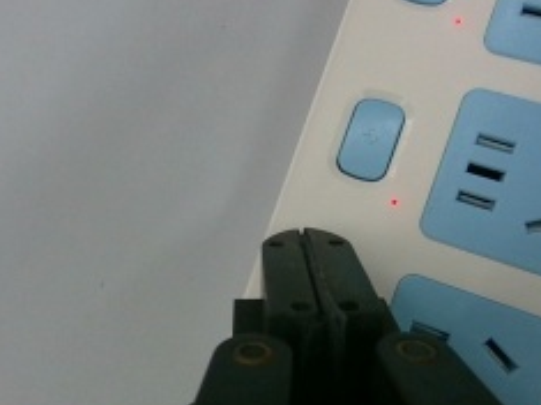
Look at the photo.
Suppose the blue switch button seen at (371, 136) gets nudged to the left in the picture; would it end up more centred? Answer: Yes.
If you pull the strip toward the centre of the photo, on which side of it are you, right or left? Answer: Left.
Which side edge, left or right, would the strip leave the frame through if it took the longest horizontal path out? Answer: Left.
